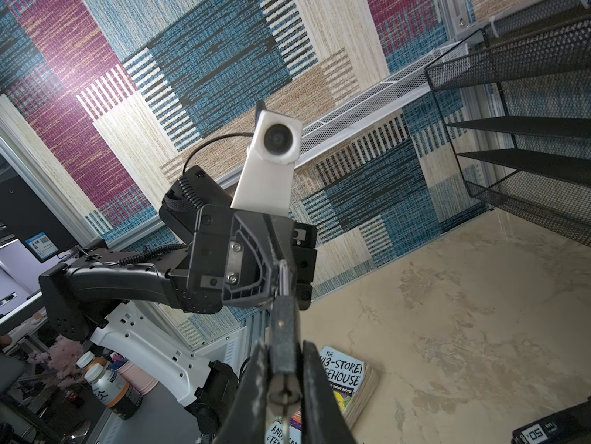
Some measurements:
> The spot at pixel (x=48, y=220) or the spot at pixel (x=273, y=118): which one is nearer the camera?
the spot at pixel (x=273, y=118)
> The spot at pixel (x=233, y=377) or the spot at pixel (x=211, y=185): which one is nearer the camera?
the spot at pixel (x=211, y=185)
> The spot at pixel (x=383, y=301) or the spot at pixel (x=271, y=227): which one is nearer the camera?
the spot at pixel (x=271, y=227)
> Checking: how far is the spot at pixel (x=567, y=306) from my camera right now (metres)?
0.410 metres
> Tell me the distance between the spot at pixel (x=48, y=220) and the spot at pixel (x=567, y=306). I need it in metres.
1.182 metres
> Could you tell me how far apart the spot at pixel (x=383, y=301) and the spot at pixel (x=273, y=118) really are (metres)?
0.529 metres
